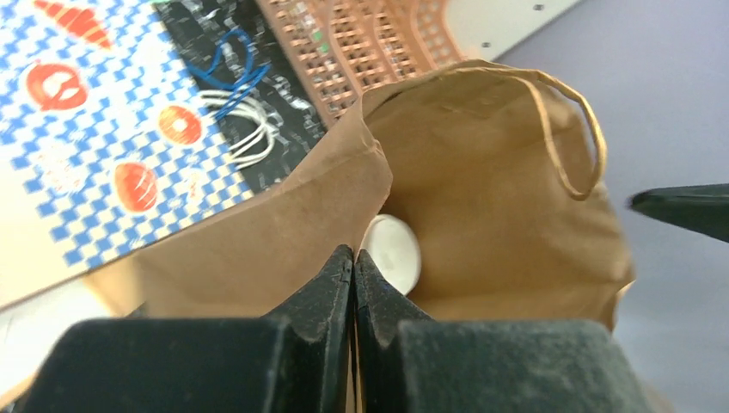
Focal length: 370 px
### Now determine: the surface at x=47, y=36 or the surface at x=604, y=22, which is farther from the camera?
the surface at x=604, y=22

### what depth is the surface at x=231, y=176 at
405 mm

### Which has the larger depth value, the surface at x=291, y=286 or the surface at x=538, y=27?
the surface at x=538, y=27

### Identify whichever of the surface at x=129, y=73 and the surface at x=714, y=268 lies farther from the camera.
the surface at x=714, y=268

